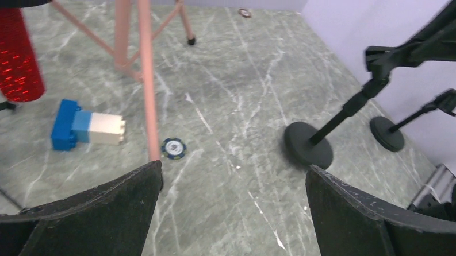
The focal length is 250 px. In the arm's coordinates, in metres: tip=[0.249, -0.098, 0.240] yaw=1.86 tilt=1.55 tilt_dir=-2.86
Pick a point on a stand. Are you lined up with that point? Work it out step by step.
Stand: pixel (451, 40)
Going straight down, the gripper lands at: (169, 253)
Offset right in the picture ≈ 0.257 m
Offset up in the picture ≈ 0.208 m
Picture right, in the arm's axes = (cos(yaw), sin(yaw)) = (cos(1.86), sin(1.86)) = (-0.285, 0.958)
Picture up, in the arm's axes = (-sin(yaw), cos(yaw)) = (-0.958, -0.285)
Move = offset right × picture right + offset up × picture up = 0.257 × (-0.285, 0.958) + 0.208 × (-0.958, -0.285) = (-0.273, 0.187) m
Goal = tip + move = (0.249, -0.098) + (-0.273, 0.187) = (-0.024, 0.089) m
Length of the move = √((-0.273)² + 0.187²) = 0.331 m
Lined up (within 0.02 m)? 0.331 ≥ 0.02, so no
